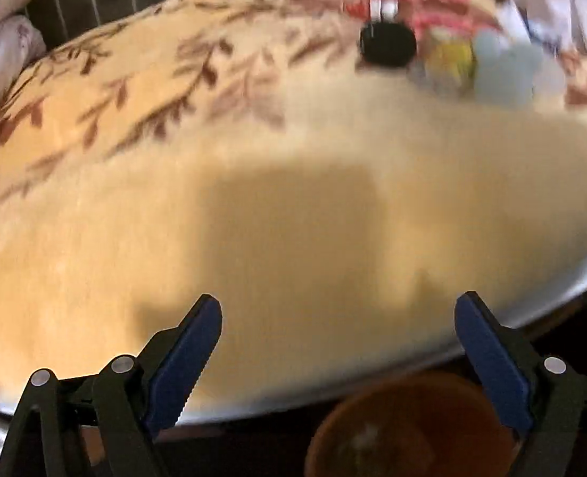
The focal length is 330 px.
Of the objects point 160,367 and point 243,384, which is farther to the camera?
point 243,384

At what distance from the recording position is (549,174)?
17.2 cm

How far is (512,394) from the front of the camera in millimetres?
62

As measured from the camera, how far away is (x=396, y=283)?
0.489 ft

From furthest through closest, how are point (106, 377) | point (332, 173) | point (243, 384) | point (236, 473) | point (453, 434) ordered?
point (453, 434) > point (236, 473) > point (332, 173) > point (243, 384) > point (106, 377)

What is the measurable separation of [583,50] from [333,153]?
657 mm

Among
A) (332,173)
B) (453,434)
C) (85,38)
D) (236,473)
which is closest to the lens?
(332,173)

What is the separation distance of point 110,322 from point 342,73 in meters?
0.30

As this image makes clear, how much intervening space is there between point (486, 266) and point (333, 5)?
479mm

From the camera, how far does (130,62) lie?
34.4cm

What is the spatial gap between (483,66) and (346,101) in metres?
0.14

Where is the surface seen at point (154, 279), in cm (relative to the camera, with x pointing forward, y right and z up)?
(15.6, -7.1, -2.1)

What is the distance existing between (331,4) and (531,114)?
1.230 ft

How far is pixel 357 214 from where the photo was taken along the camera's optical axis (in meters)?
0.16

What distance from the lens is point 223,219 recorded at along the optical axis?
17.1cm

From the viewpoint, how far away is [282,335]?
0.486ft

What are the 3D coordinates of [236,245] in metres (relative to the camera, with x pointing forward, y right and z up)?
(0.161, -0.028, -0.004)

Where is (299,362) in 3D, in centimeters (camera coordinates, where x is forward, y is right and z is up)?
(15.0, 0.2, -6.0)

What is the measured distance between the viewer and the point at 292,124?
0.23m

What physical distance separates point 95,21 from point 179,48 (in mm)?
537

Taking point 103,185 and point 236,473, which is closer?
point 103,185

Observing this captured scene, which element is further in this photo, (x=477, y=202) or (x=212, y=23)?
(x=212, y=23)

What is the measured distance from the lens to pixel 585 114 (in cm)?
21.7
